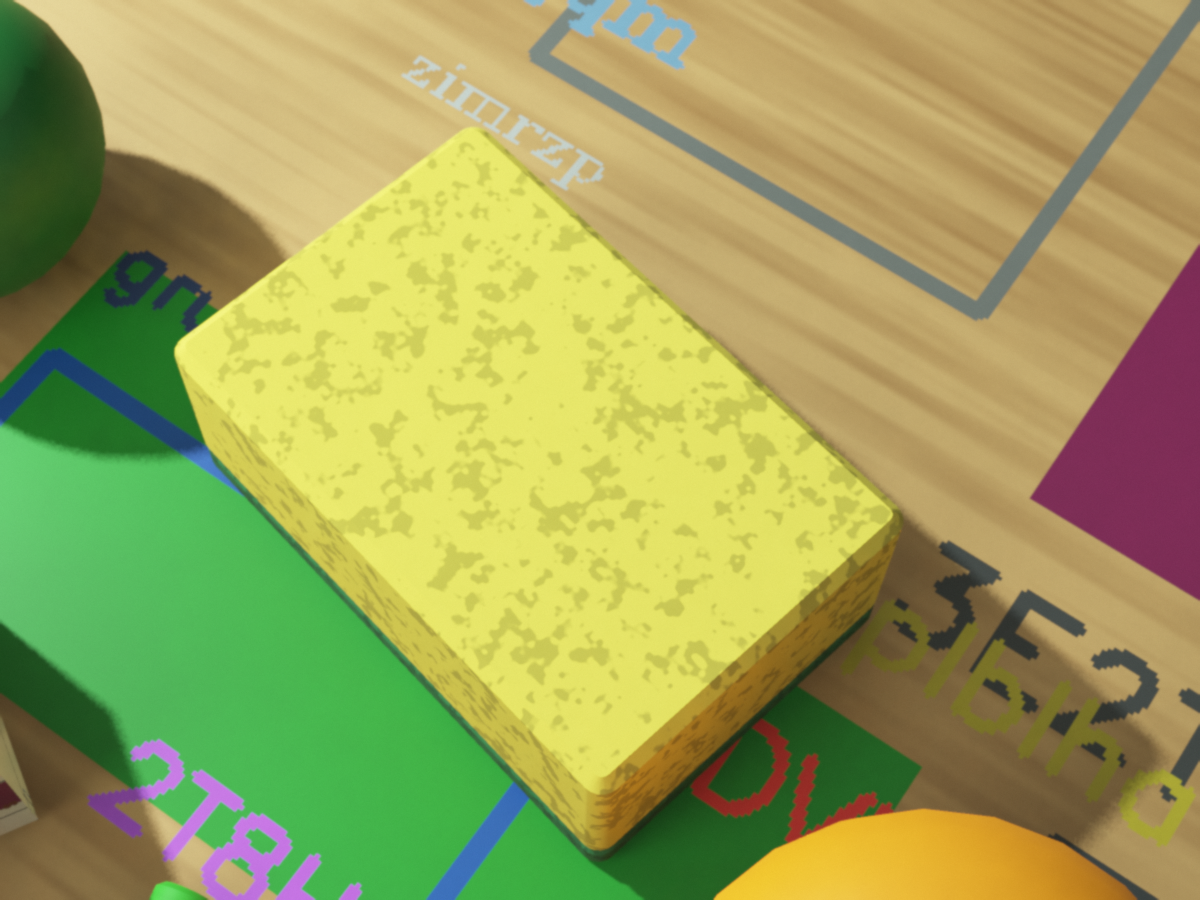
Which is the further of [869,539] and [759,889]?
[869,539]

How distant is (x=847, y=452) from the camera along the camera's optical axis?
14.21 inches

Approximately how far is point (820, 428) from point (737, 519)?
0.057m

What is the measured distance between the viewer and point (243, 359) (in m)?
0.321

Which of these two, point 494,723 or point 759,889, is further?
point 494,723

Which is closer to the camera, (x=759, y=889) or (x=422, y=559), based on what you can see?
(x=759, y=889)

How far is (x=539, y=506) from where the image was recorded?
0.311 m

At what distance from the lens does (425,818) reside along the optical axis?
0.330 meters

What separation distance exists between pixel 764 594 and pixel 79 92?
146 mm

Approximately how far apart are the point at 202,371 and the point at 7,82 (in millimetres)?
60

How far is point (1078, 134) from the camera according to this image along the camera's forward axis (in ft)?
1.286

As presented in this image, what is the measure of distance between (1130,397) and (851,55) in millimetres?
89

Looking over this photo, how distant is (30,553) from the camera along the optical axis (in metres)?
0.350

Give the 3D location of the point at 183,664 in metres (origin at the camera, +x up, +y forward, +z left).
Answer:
(-0.036, 0.341, 0.070)

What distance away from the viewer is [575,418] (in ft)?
1.042

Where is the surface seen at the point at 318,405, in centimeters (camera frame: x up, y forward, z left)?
(0.7, 31.8, 4.4)

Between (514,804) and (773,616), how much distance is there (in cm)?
5.9

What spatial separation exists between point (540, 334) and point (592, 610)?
4.8 centimetres

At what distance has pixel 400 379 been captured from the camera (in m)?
0.320

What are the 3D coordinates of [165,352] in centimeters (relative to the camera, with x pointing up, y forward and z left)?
(1.8, 36.8, 7.9)

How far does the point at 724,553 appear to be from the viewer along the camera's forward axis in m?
0.308
